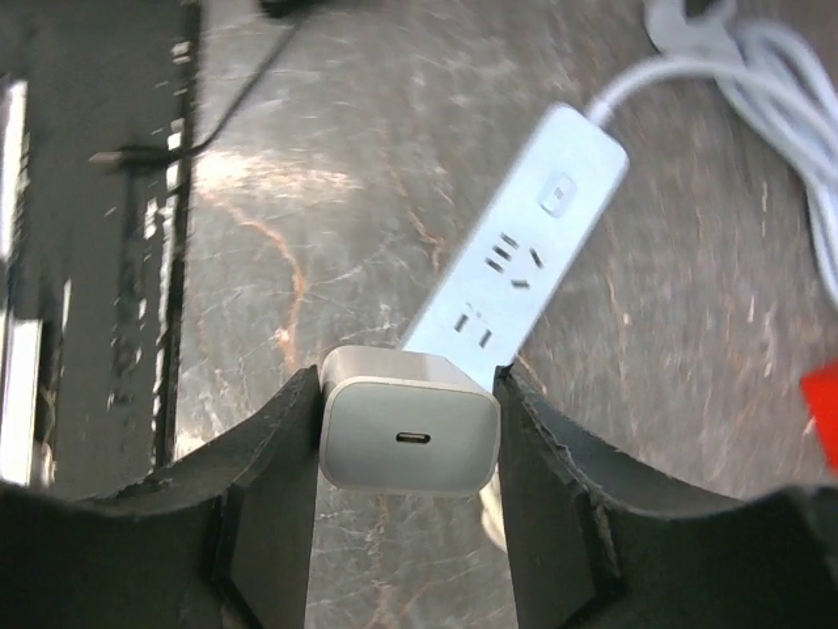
Quick check: is the end effector to the left of the white power strip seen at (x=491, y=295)? Format: JSON
=> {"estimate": true}
With the white charger plug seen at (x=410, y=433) as the fixed target, is the white power strip moved down or up in the image? Format: JSON
=> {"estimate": "down"}
To be at the white power strip, must the white charger plug go farther from the camera or closer to it? Format: JSON
=> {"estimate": "farther"}
